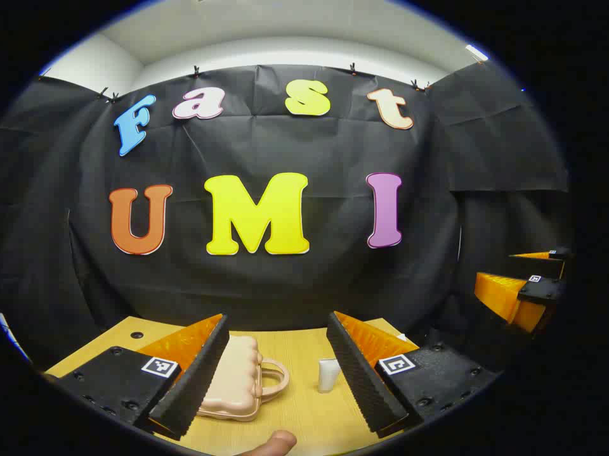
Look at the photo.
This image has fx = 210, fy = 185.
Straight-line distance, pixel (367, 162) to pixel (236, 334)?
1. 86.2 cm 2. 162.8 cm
1
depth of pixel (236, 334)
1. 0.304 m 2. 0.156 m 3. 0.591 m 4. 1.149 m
3
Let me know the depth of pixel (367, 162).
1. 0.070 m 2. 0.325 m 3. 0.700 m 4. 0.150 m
3
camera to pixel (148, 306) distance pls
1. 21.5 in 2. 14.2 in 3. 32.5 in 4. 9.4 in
1
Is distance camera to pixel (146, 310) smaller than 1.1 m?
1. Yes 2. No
1
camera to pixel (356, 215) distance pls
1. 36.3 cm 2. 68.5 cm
2
